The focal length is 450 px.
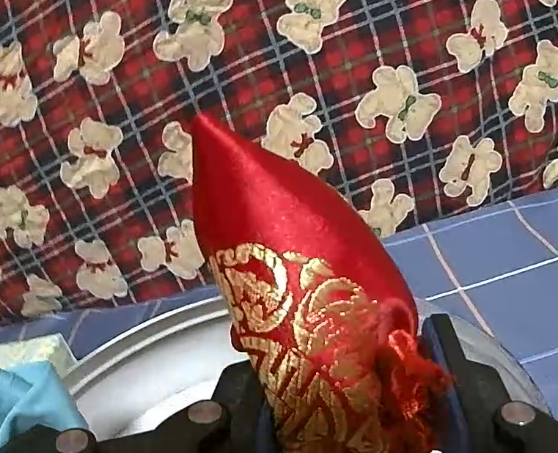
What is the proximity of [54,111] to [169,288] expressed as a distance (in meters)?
0.210

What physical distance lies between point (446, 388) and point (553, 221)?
0.348 metres

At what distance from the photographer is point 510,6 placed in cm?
33.5

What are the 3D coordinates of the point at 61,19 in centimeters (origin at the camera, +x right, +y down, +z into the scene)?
(-19.7, -17.5, 33.2)

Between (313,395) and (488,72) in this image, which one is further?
(488,72)

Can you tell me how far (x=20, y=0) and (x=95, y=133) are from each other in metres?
0.147

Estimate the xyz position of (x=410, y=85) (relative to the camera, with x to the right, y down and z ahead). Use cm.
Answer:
(11.3, -12.4, 36.8)

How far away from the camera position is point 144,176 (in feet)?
1.317

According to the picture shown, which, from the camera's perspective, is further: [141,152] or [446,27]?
[141,152]

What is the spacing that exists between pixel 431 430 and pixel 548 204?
377mm

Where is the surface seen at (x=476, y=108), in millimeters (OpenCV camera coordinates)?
(178, -109, 373)

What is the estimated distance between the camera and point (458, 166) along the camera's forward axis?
1.302 feet

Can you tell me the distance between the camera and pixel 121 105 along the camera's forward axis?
1.215 feet

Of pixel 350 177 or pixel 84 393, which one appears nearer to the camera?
pixel 84 393

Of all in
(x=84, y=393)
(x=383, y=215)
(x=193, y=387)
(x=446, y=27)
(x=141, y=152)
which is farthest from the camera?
(x=383, y=215)

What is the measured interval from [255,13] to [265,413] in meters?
0.343

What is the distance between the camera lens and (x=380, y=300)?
3.44 inches

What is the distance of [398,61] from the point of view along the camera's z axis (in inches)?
14.20

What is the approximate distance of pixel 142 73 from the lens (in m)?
0.360

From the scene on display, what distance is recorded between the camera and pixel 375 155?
1.308ft

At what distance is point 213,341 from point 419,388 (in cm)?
22.3

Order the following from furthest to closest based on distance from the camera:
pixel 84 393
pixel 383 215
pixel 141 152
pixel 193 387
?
1. pixel 383 215
2. pixel 141 152
3. pixel 193 387
4. pixel 84 393

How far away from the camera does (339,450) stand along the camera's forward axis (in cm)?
8.0
